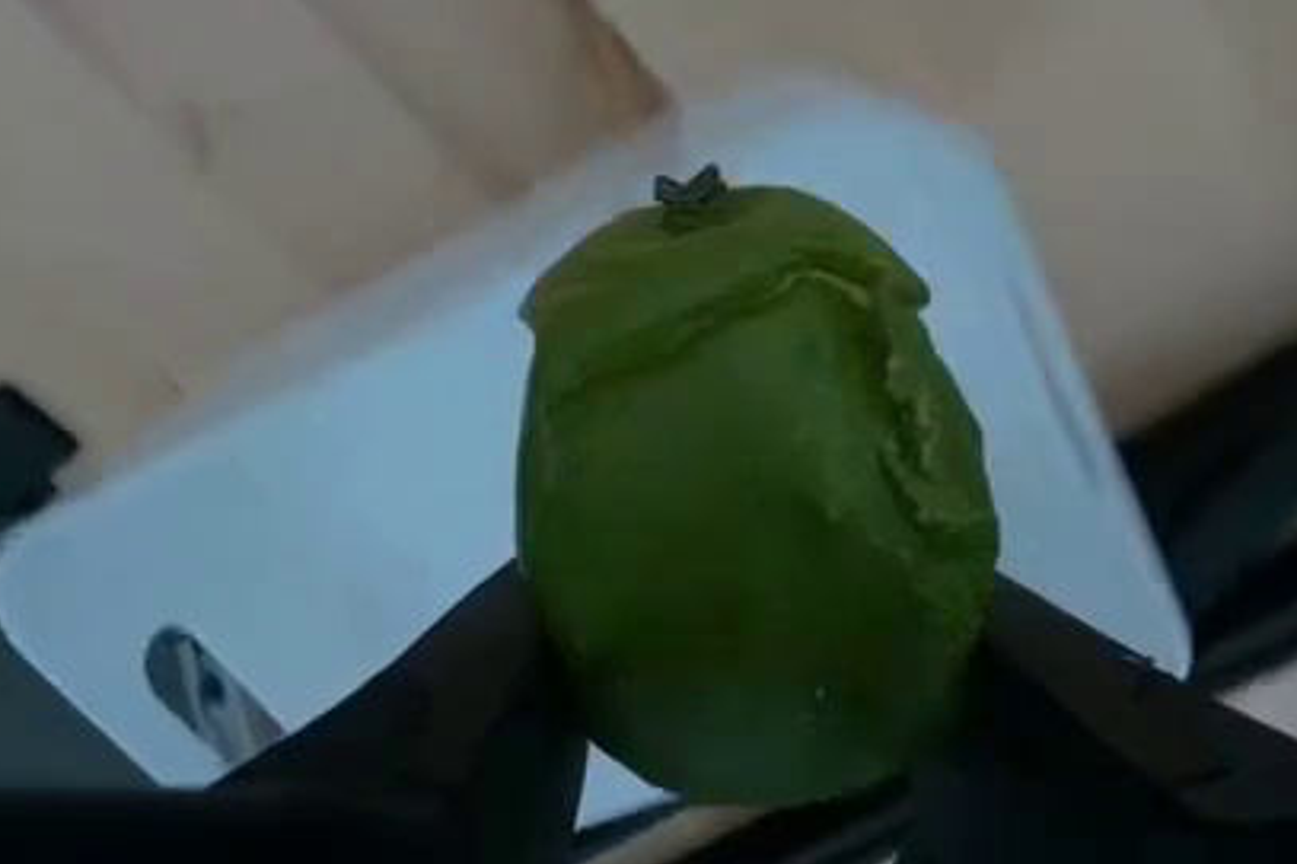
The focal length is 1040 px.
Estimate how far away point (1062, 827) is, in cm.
6.7
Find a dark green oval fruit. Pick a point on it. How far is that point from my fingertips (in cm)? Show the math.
Where the fingertips would meet: at (747, 574), depth ≈ 10.9 cm
Dark green oval fruit: at (753, 498), depth ≈ 7.8 cm
Ahead = object depth − fingertip depth = 7.8 − 10.9 = -3.1 cm
Right of the fingertips ≈ -0.2 cm
Down from the fingertips ≈ -1.1 cm
Straight-line distance = √(ahead² + right² + down²) = √((-3.1)² + (-0.2)² + (-1.1)²) = 3.3 cm
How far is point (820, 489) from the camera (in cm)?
7.7
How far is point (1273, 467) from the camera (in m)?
0.229
